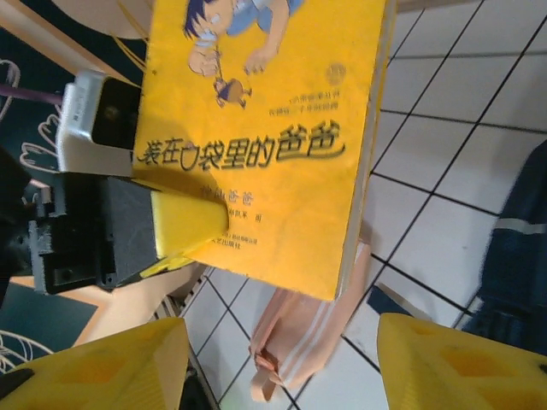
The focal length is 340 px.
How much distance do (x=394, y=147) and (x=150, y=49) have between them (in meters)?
0.36

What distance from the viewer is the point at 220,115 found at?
186 mm

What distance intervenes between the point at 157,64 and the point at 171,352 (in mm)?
182

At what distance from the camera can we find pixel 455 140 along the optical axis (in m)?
0.41

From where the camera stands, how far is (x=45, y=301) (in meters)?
0.60

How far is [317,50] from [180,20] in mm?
92

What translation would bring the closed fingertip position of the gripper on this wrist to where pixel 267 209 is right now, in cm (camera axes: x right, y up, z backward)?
(-0.5, 3.4, -8.0)

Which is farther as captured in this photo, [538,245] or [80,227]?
[538,245]

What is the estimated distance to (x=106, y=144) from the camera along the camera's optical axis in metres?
0.21

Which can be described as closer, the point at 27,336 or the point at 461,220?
the point at 461,220

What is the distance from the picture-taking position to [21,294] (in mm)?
571

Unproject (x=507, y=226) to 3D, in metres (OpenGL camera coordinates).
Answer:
(0.213, -0.017, -0.304)

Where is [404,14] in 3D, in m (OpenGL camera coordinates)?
(0.232, 0.343, -0.591)

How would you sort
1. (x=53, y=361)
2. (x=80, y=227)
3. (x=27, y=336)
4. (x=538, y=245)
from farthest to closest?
(x=27, y=336) → (x=538, y=245) → (x=80, y=227) → (x=53, y=361)

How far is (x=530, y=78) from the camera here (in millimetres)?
381

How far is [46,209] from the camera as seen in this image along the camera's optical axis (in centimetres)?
18.6

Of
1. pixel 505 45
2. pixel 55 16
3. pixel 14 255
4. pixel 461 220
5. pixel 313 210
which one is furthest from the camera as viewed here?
pixel 55 16

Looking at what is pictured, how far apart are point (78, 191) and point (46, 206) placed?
0.02 metres

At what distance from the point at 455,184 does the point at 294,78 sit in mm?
300

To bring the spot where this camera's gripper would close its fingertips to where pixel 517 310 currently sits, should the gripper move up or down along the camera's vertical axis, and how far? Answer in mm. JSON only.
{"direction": "down", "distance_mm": 47}

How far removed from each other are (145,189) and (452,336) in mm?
152

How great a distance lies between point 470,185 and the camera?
373 mm

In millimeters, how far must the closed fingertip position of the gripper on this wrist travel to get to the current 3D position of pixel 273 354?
368

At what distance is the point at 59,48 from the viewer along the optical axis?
491 mm

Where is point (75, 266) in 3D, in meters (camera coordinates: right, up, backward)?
(-0.113, -0.033, -0.192)

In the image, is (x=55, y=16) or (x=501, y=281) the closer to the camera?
(x=501, y=281)

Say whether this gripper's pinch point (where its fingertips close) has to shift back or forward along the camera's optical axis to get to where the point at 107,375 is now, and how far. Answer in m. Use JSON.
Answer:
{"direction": "back", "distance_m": 0.025}
